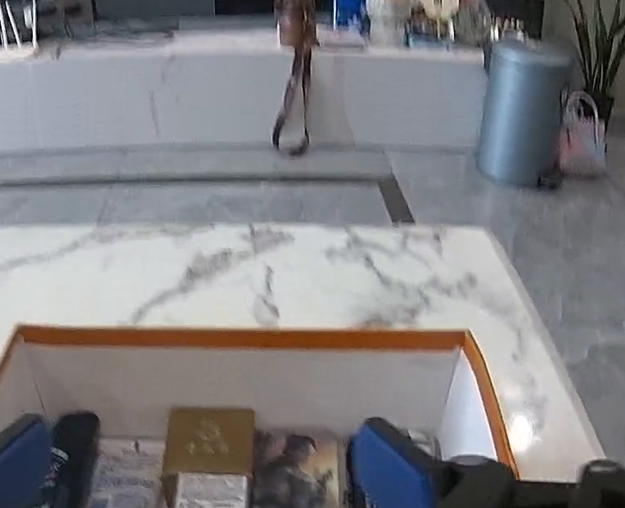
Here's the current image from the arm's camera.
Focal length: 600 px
Which one's nearer, the dark bottle at column 70, row 466 or the metal bin at column 520, row 114? the dark bottle
Estimate depth: the orange-rimmed white box at column 249, row 337. about 0.37 m
Depth to the gold box at column 209, row 439, please. about 0.38 m
